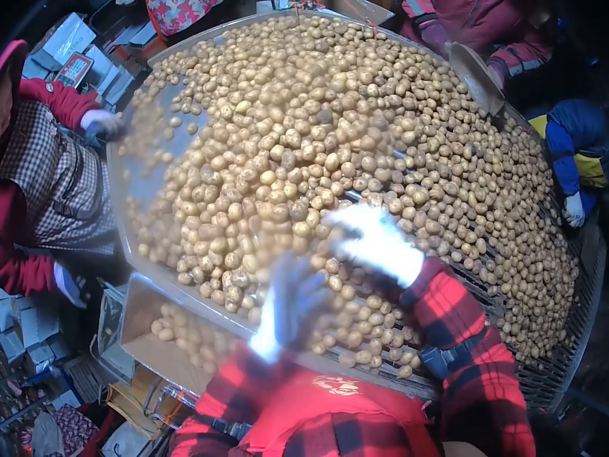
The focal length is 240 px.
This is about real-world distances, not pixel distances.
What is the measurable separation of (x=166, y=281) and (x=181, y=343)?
0.922 feet

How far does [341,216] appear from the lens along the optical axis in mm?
355

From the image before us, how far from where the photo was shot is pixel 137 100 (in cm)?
56.3

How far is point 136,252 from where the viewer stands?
0.50 meters

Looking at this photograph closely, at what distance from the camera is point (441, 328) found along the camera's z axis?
0.27 metres

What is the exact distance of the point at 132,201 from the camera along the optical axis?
1.705 feet

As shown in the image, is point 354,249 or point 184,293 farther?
point 184,293

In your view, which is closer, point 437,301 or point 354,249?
point 437,301

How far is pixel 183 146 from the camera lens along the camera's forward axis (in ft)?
1.85

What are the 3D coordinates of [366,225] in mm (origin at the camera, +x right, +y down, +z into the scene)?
(89, -5, 330)

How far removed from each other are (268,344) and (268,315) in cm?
4.7

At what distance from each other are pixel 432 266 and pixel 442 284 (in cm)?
3.1

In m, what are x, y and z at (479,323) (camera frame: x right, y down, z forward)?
(0.260, 0.130, 0.252)

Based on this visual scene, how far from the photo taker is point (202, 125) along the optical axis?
567 mm

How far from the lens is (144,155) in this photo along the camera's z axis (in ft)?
1.79

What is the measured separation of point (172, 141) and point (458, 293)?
29.23 inches

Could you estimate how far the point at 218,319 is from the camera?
44.9 cm

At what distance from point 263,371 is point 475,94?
90.5 cm

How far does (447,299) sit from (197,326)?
666 millimetres

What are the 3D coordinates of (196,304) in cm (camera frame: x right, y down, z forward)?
(-23.6, 16.2, 45.4)
